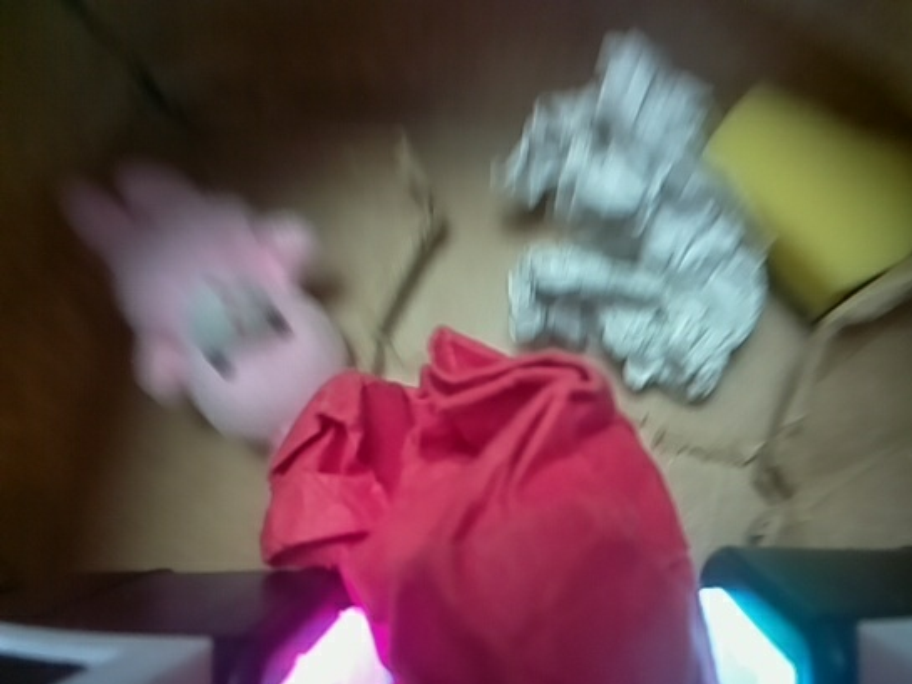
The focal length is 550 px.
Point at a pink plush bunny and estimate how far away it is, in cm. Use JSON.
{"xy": [206, 271], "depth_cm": 12.7}
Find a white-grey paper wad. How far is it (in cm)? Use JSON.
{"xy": [660, 283], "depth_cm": 12.9}
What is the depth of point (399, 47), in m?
0.145
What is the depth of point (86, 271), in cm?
15.1
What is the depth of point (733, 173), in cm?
12.3
